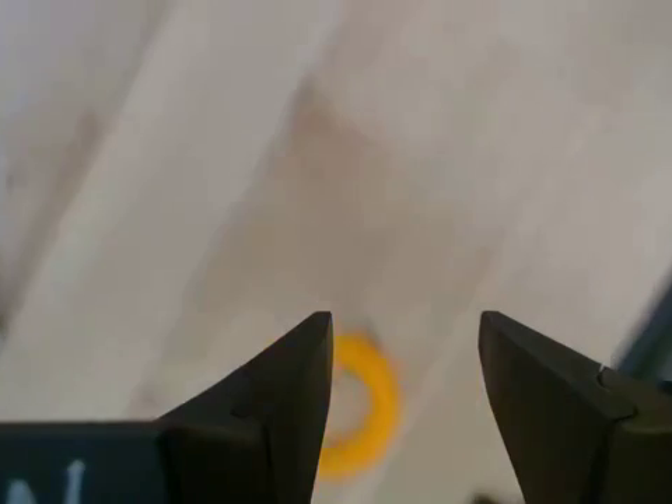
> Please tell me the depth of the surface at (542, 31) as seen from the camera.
145 millimeters
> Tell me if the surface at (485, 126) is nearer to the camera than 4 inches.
no
